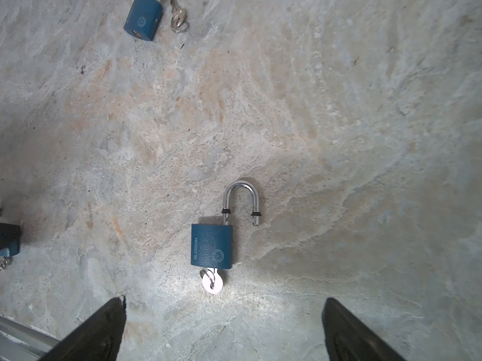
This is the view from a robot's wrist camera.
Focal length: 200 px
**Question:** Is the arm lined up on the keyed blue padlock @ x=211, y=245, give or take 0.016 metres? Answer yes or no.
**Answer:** No.

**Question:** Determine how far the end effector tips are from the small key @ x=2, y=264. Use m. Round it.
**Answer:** Approx. 0.39 metres.

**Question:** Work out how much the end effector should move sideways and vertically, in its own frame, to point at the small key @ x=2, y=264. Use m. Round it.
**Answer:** Left by 0.32 metres / down by 0.13 metres.

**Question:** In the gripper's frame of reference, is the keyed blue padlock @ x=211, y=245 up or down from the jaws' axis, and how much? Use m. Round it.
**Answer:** Down by 0.03 metres.

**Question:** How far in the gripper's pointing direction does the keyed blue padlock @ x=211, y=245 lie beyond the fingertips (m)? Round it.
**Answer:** Approx. 0.08 metres.

